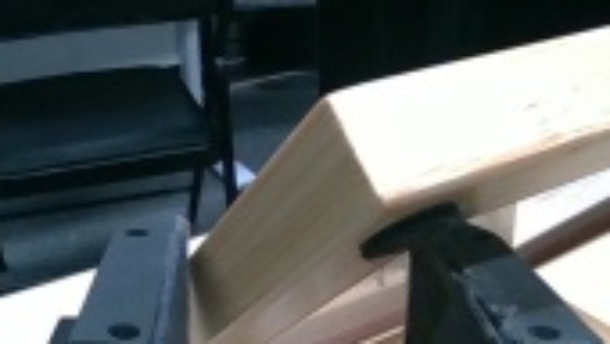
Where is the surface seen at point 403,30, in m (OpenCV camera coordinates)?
(0.194, -0.283, 1.630)

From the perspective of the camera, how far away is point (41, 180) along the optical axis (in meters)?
1.188

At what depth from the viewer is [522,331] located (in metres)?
0.066

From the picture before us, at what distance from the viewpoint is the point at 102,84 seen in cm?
146.6

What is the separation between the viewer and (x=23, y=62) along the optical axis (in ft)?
4.924

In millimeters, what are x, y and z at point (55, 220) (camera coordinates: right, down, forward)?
(-610, 118, 1853)

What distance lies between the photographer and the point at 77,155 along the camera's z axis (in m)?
1.204

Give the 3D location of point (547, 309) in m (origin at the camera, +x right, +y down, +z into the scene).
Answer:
(0.021, 0.012, 0.070)

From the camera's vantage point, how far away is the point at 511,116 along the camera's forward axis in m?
0.080

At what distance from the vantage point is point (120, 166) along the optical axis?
122.3 cm

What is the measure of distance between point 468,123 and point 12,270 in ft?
5.606

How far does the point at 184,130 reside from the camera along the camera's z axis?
1.284 metres

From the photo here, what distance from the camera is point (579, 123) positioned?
8.3 cm
